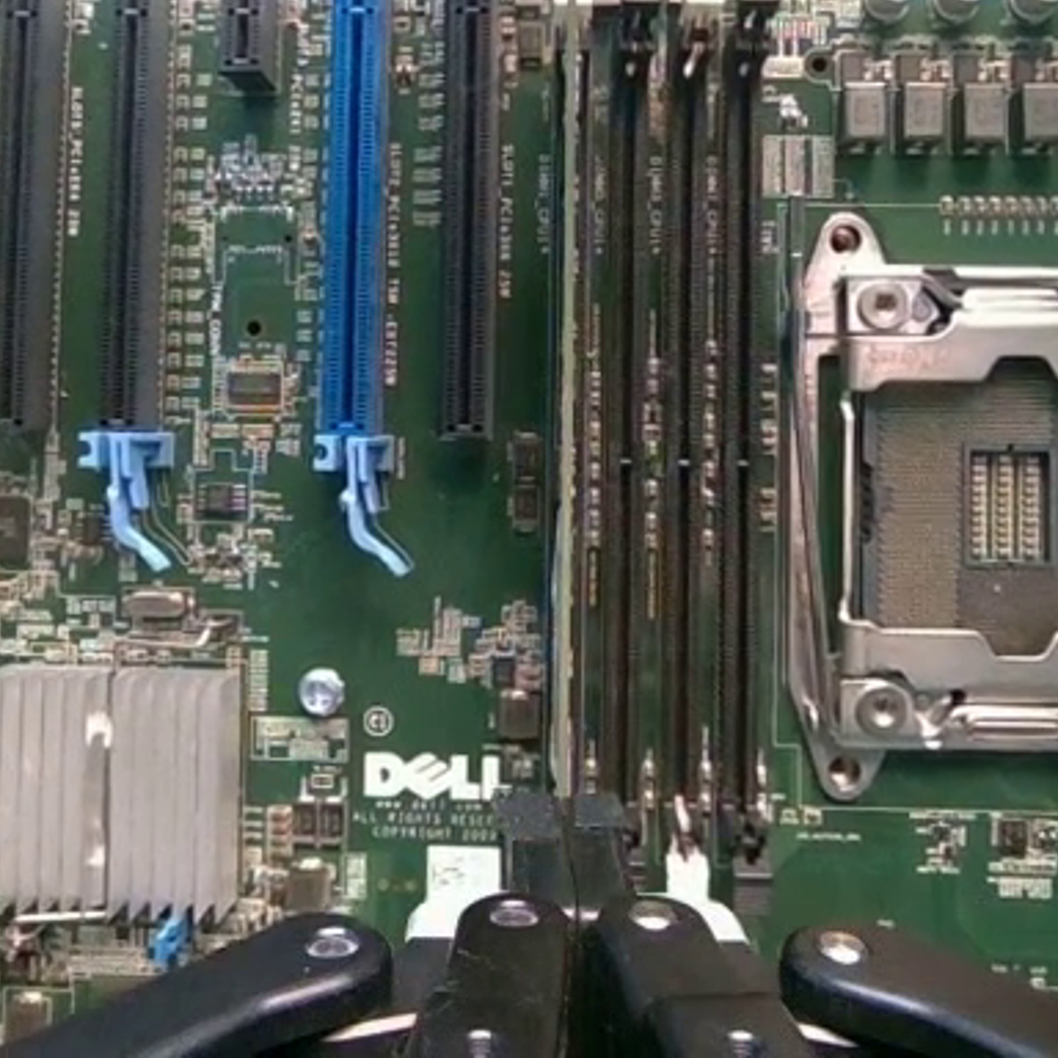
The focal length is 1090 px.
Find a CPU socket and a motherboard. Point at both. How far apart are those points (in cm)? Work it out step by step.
CPU socket: pixel (1012, 486), depth: about 19.2 cm
Motherboard: pixel (467, 274), depth: about 19.5 cm
Gap across the image: about 10.4 cm
Depth gap = 19.5 - 19.2 = 0.3 cm
Total distance = sqrt(gap across the image^2 + depth gap^2) = sqrt(10.4^2 + 0.3^2) = 10.4 cm
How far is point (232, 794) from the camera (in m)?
0.193
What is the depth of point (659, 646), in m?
0.193
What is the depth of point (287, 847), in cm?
19.6
